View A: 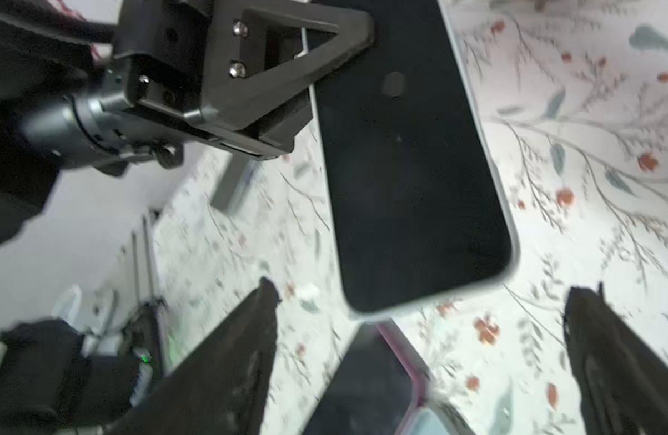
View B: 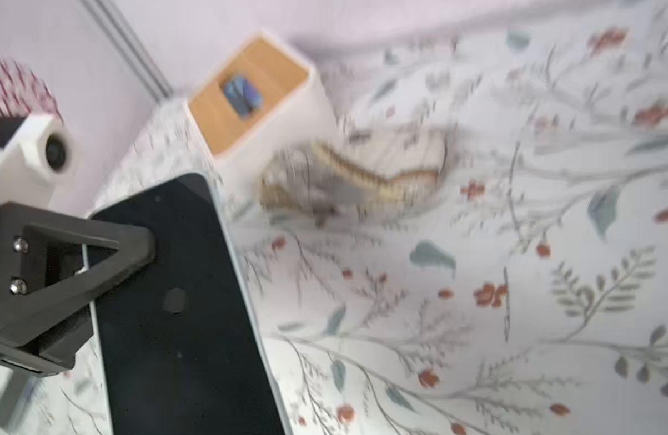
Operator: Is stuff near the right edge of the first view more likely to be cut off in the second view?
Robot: no
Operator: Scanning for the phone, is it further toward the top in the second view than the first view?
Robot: no
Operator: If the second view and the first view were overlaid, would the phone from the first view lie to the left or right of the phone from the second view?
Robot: right
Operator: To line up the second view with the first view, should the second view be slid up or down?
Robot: up
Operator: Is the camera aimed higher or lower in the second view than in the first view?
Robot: higher
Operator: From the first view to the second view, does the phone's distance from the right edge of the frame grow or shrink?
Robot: grow
